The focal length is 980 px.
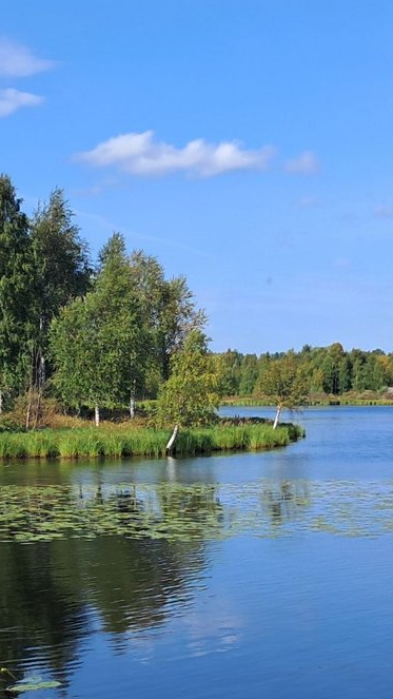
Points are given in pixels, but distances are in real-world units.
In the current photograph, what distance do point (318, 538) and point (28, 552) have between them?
6.73 m

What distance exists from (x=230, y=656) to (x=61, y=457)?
37671 mm

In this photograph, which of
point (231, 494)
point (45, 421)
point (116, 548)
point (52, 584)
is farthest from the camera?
point (45, 421)

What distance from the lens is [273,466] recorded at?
46198 millimetres

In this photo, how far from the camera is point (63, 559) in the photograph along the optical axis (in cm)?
2042

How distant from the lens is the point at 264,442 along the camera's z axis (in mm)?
60814

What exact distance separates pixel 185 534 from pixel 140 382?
163 feet

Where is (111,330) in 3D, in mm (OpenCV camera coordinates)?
(-5211, -1091, 60746)

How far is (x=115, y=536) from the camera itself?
23.4 metres

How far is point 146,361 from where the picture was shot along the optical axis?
66.6 m

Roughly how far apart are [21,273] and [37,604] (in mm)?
46946

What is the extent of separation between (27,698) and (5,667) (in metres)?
1.48

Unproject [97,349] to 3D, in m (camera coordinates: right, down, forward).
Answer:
(-6.07, 0.07, 60.90)

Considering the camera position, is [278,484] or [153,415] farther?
[153,415]

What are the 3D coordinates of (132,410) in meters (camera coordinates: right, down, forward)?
(-4.38, 4.23, 67.09)

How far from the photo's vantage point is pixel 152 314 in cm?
7467

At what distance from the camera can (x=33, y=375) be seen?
67.7 metres

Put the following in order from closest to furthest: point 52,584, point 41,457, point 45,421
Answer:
1. point 52,584
2. point 41,457
3. point 45,421

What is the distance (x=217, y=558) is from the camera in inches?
806

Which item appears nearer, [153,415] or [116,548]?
[116,548]

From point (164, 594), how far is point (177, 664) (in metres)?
4.56

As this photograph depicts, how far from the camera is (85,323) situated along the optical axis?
61.8 m

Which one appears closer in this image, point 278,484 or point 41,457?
point 278,484
